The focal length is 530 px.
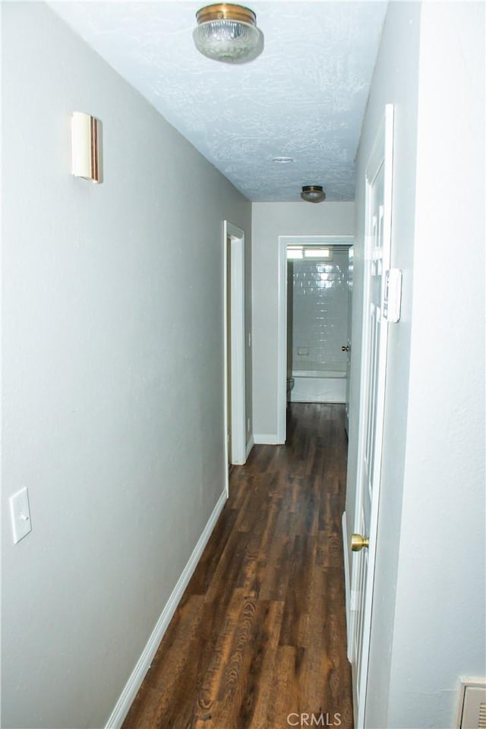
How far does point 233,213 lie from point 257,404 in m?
2.03

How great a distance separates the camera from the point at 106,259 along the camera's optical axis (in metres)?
1.84

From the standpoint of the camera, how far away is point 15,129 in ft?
4.21

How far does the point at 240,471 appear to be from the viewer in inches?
185

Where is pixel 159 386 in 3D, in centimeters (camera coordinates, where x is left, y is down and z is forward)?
(38, 10, 242)

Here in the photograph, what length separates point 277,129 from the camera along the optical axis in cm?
261

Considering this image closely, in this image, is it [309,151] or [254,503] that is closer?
[309,151]

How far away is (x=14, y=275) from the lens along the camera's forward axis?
1.30 meters

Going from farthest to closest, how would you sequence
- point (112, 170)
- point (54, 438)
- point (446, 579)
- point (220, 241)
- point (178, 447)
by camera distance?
point (220, 241) > point (178, 447) > point (112, 170) > point (54, 438) > point (446, 579)

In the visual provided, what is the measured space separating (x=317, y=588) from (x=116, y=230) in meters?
2.17

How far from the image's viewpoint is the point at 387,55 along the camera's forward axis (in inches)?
57.0

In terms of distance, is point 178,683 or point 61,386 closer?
point 61,386

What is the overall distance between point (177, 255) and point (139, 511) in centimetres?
126

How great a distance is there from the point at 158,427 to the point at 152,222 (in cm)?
91

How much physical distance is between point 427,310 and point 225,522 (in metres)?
3.06

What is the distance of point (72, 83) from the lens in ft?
5.15

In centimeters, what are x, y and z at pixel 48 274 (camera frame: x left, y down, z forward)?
(53, -25, 146)

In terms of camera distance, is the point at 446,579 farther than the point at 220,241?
No

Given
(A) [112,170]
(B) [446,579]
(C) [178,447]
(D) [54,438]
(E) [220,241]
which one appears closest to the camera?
(B) [446,579]

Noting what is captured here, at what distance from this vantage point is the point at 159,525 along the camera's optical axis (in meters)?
2.47

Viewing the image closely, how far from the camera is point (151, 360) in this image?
2.32 metres

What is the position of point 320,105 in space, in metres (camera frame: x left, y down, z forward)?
(-0.33, -1.10, 2.26)

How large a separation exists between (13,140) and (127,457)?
3.91 feet
